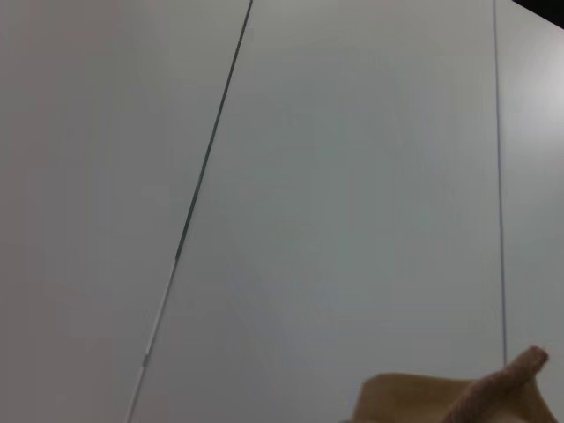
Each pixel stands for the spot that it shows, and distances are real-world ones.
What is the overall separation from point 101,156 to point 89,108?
0.043 meters

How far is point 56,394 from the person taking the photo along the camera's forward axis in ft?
1.162

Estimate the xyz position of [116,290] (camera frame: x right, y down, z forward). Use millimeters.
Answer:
(-117, 56, 395)

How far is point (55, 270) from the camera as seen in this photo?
0.382m

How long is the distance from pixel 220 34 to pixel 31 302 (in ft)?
1.008

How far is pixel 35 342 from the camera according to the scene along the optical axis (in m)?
0.360

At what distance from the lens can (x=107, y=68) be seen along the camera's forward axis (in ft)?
1.505

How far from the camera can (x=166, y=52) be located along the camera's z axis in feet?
1.636

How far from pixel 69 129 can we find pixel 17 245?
101 millimetres

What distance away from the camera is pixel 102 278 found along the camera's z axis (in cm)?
39.4

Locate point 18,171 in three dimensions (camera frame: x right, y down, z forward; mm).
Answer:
(-188, -31, 395)

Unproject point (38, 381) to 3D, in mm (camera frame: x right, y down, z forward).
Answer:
(-154, 109, 352)

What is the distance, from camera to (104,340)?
38.0 cm

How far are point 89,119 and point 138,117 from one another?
40 mm

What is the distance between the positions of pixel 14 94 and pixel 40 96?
0.70 inches

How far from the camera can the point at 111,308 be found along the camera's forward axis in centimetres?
38.9

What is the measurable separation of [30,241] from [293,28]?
35.1 cm

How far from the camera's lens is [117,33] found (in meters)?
0.477

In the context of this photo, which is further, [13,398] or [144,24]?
[144,24]
